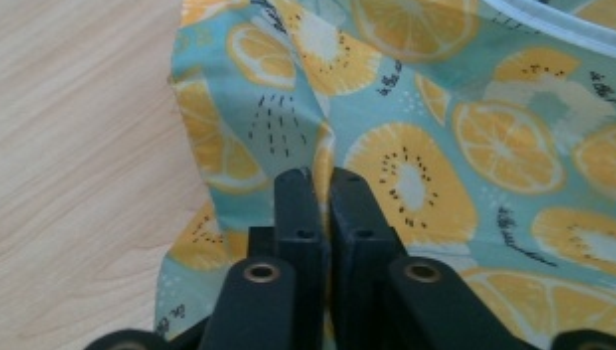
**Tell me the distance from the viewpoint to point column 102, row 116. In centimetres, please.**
~22.4cm

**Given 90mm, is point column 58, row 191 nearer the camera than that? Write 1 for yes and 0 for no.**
0

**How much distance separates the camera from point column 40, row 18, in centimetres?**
~25.3cm

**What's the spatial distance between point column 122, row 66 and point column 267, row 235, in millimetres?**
~190mm

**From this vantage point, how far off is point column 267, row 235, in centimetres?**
~9.1cm

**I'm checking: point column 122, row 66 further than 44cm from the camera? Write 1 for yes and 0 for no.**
0

